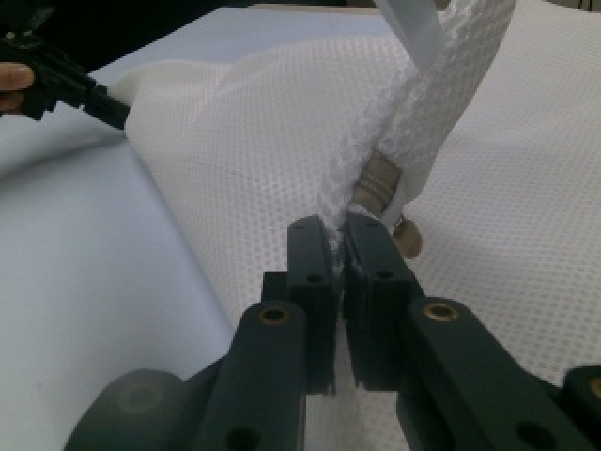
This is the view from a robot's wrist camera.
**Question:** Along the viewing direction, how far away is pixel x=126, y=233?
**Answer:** 277 millimetres.

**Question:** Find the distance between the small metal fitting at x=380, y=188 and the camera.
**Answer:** 134 millimetres.

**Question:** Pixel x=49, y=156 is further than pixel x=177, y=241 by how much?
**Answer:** 141 millimetres.

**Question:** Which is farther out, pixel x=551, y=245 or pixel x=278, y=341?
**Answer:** Pixel x=551, y=245.

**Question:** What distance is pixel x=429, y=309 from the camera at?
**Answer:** 73 millimetres.

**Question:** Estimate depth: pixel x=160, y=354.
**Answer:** 200 millimetres.

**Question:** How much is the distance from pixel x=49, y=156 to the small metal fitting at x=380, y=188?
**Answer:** 387 millimetres.

